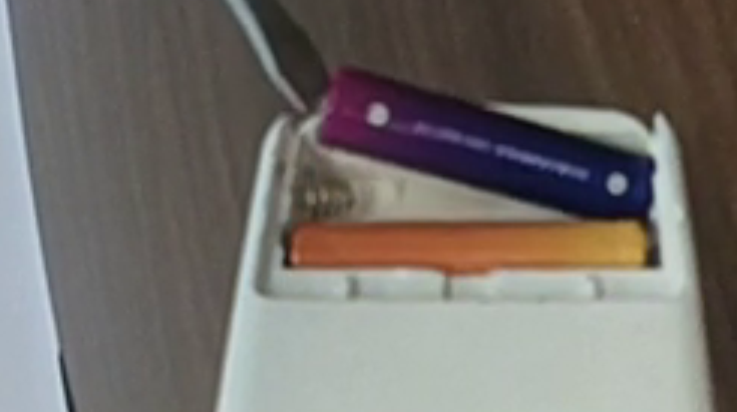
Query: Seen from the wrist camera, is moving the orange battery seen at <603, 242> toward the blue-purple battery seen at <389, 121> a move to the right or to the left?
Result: left
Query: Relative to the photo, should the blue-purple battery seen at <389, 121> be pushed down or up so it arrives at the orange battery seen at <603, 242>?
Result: down
